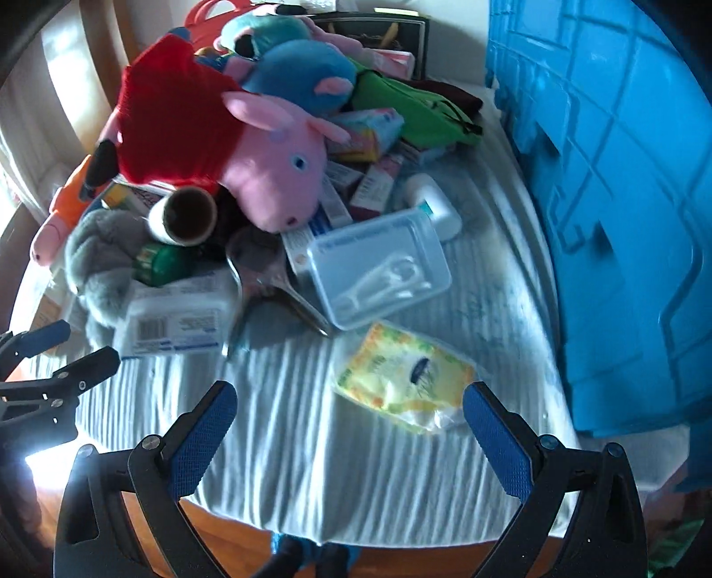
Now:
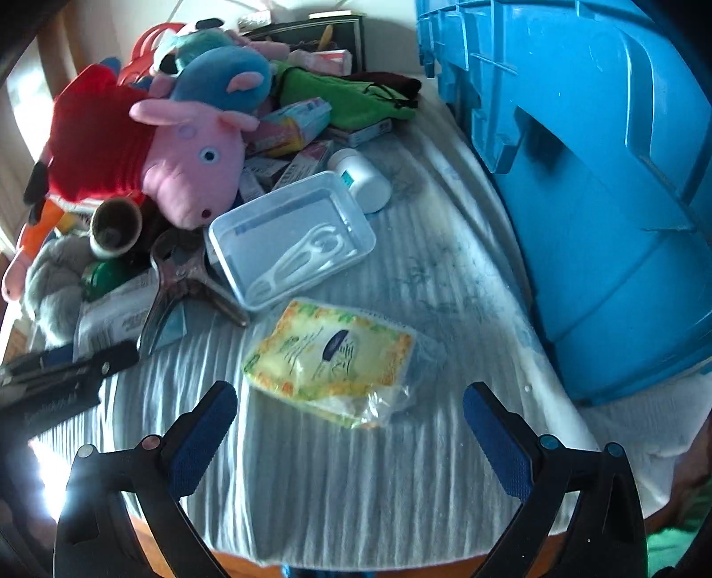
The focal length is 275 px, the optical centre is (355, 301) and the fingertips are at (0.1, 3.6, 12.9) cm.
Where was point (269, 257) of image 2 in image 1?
[352, 276]
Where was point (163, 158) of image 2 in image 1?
[252, 158]
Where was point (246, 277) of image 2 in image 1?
[331, 292]
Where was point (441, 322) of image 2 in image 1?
[491, 354]
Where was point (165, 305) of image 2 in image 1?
[245, 307]
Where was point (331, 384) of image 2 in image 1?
[413, 402]
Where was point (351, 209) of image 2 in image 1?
[432, 246]
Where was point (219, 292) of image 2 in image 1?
[301, 302]
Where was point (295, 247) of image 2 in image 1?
[376, 270]
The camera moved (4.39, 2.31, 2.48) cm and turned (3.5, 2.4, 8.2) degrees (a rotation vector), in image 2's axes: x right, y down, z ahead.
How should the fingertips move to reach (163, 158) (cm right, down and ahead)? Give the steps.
Match in image 1: (252, 158)
Lens distortion: too large to triangulate
Depth by eye: about 14.3 cm
Right of the camera: about -13.9 cm
Down from the camera: about -10.3 cm
Offset = (right, down, depth) - fingertips = (-13.9, -10.3, 14.3) - (0.1, 3.6, 12.9) = (-14.0, -13.9, 1.4) cm
Is that point where the fingertips would close? no
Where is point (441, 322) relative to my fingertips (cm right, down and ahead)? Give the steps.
Match in image 1: (491, 354)
Lens distortion: too large to triangulate
Depth by eye: about 14.6 cm
Right of the camera: about 4.8 cm
Down from the camera: about 1.2 cm
Offset = (right, down, depth) - fingertips = (4.8, 1.2, 14.6) - (0.1, 3.6, 12.9) = (4.7, -2.4, 1.7) cm
Is that point where the fingertips would close? no
